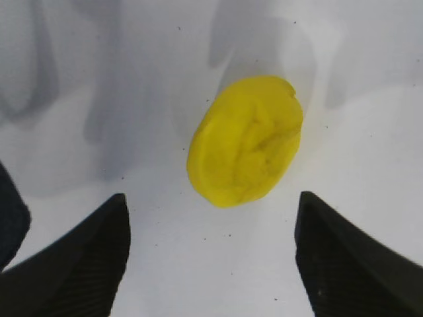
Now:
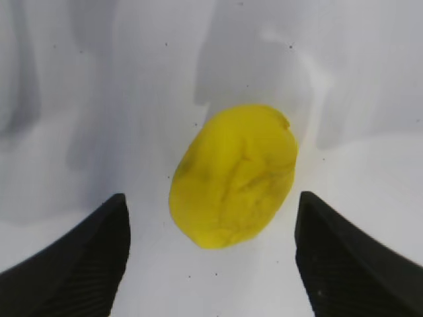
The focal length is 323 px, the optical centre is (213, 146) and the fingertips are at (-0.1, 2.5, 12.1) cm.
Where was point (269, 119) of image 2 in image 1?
[277, 86]
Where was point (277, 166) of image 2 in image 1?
[285, 128]
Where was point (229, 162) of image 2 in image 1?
[240, 125]
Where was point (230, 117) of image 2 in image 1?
[243, 85]
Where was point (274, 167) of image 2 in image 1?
[282, 129]
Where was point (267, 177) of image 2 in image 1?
[276, 138]
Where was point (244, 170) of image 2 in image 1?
[255, 132]
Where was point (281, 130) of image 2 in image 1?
[287, 97]
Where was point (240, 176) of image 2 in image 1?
[251, 137]
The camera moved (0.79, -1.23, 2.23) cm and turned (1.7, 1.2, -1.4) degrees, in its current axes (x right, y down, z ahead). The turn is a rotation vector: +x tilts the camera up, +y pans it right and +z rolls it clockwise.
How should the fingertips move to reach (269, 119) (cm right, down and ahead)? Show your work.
Match in image 1: (277, 86)
Lens distortion: small
With the camera's turn undone = (277, 86) rotated by (-1.7, -1.2, 1.4) degrees = (271, 98)
Disparity in y = 98 - 119 = -21 px
Pixels from centre = 98 - 146 = -48 px
Depth = (focal length * move down - pixels from centre * move ahead) / disparity = (323 * (-1.23) - (-48) * 2.23) / (-21) = (-397.29 - (-107.04)) / (-21) = -290.25 / (-21) = 13.8 cm
Right of the camera = (x - centre x) * depth / focal length = (269 - 213) * 13.8 / 323 = 2.4 cm
Down from the camera = (y - centre y) * depth / focal length = (119 - 146) * 13.8 / 323 = -1.2 cm
From the fingertips = (right, down, depth) - fingertips = (2.4, -1.2, 13.8) - (-0.1, 2.5, 12.1) = (2.5, -3.7, 1.7) cm
Between the fingers? no
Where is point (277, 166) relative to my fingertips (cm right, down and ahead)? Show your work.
Match in image 1: (285, 128)
Lens distortion: small
With the camera's turn undone = (285, 128) rotated by (-1.7, -1.2, 1.4) degrees = (278, 139)
Disparity in y = 139 - 166 = -27 px
Pixels from centre = 139 - 146 = -7 px
Depth = (focal length * move down - pixels from centre * move ahead) / disparity = (323 * (-1.23) - (-7) * 2.23) / (-27) = (-397.29 - (-15.61)) / (-27) = -381.68 / (-27) = 14.1 cm
Right of the camera = (x - centre x) * depth / focal length = (277 - 213) * 14.1 / 323 = 2.8 cm
Down from the camera = (y - centre y) * depth / focal length = (166 - 146) * 14.1 / 323 = 0.9 cm
From the fingertips = (right, down, depth) - fingertips = (2.8, 0.9, 14.1) - (-0.1, 2.5, 12.1) = (2.9, -1.6, 2.0) cm
Between the fingers? no
